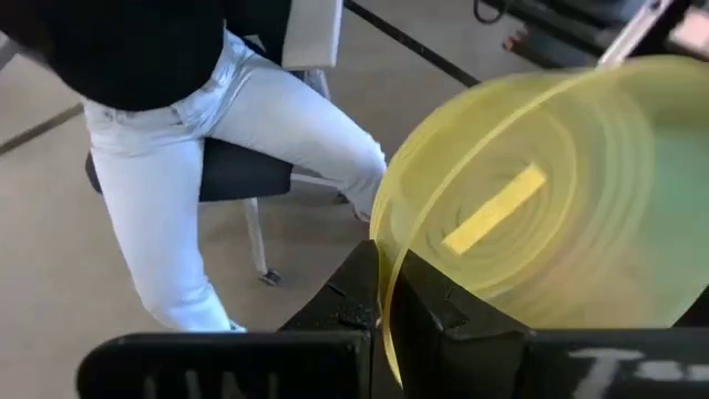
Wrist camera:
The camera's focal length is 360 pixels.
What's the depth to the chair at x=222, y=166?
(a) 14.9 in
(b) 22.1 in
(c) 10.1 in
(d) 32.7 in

d

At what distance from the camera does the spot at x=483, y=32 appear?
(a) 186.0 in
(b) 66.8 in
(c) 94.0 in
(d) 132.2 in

b

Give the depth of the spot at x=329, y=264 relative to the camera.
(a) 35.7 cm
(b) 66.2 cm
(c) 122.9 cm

c

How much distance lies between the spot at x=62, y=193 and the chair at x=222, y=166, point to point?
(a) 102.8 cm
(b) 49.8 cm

a

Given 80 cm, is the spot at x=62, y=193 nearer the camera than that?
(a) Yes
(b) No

b

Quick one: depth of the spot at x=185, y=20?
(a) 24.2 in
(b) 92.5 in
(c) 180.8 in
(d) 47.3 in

a

